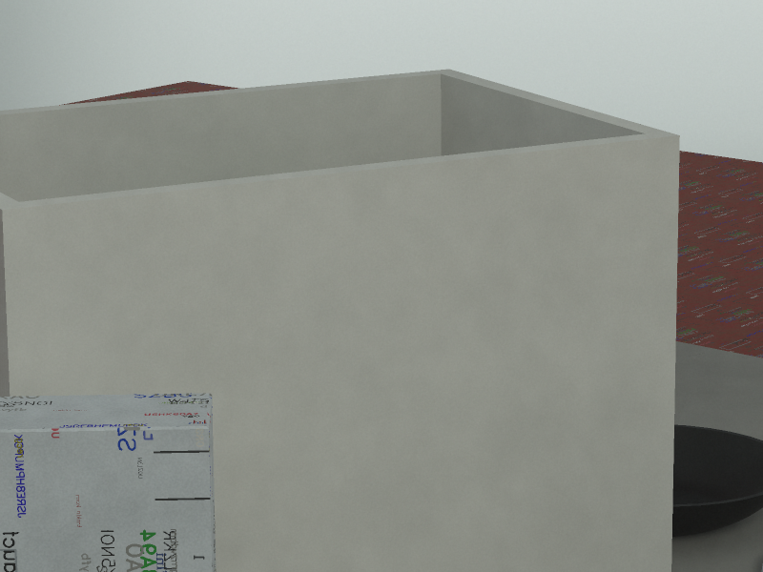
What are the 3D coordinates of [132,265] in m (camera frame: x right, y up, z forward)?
(-0.095, 0.008, 1.039)

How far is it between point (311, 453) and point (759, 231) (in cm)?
469.2

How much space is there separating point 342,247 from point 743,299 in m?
4.118

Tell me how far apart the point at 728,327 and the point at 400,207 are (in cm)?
390.3

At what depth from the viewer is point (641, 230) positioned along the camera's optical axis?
3.755 ft

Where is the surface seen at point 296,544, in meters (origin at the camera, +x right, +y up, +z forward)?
(-0.034, -0.104, 1.098)

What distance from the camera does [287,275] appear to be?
3.513 feet

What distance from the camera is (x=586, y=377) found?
3.764 feet

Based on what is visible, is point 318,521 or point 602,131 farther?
point 602,131

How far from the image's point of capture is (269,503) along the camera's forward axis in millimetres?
1089

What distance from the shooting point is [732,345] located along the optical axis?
15.804 ft

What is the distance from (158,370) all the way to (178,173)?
213mm

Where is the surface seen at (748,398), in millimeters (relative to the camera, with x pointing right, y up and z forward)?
(208, -64, 1546)

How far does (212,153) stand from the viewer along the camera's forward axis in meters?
1.255

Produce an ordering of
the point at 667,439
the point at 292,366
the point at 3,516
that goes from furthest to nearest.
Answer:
1. the point at 667,439
2. the point at 292,366
3. the point at 3,516

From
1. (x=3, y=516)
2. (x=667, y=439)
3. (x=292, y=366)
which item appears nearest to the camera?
(x=3, y=516)

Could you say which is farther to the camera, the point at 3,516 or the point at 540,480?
the point at 540,480

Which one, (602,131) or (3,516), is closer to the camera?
(3,516)

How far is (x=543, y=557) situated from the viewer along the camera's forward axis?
115.6cm

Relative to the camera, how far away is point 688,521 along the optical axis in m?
1.284

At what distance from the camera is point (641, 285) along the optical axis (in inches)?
45.30

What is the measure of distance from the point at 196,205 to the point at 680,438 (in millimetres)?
430
